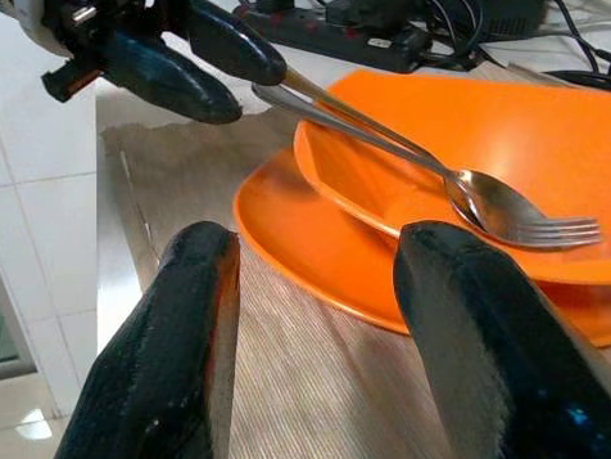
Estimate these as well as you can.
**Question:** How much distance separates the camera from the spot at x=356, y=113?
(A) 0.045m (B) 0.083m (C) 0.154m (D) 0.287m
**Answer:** (D)

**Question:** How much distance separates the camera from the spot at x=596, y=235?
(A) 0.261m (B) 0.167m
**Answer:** (A)

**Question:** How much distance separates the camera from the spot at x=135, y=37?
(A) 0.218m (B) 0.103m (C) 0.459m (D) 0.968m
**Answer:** (A)

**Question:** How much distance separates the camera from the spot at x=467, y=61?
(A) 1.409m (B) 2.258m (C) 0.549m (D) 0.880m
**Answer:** (C)

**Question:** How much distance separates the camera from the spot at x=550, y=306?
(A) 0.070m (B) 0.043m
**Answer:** (A)

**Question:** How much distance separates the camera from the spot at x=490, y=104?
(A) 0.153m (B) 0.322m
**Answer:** (B)

